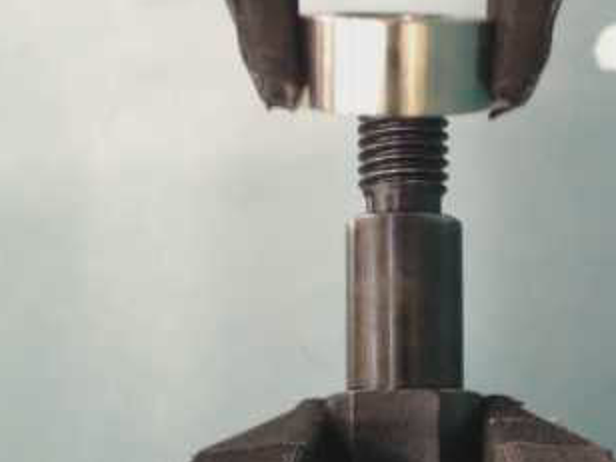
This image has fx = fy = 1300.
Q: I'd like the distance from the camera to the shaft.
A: The camera is 5.2 in from the shaft.
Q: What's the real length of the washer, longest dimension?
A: My estimate is 0.7 in.
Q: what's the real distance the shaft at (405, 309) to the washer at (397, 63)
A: It comes to 1.0 in.
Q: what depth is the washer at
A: The camera is 5.0 in from the washer.
